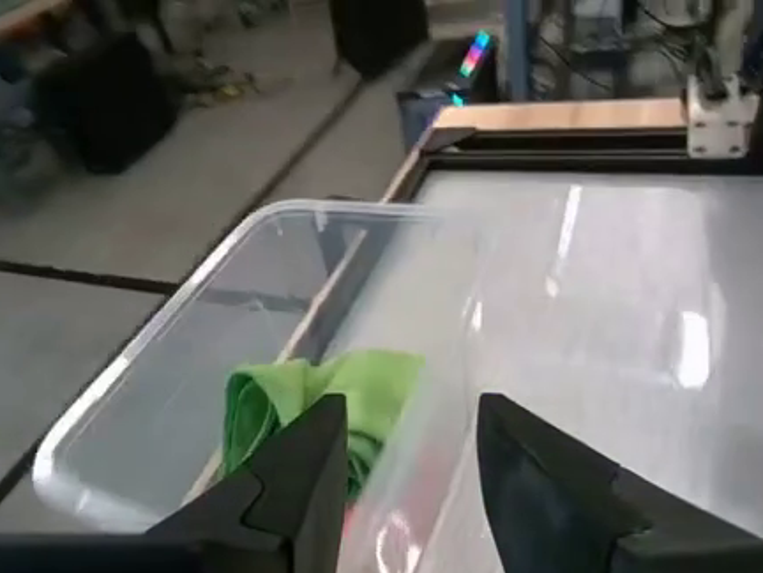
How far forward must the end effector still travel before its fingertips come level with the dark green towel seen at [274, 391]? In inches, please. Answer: Roughly 9.0 in ahead of the tips.
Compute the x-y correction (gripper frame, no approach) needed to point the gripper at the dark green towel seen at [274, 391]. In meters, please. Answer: In the gripper's frame, pointing the fingers straight at the dark green towel seen at [274, 391] calls for a shift of 0.069 m to the left and 0.108 m down.
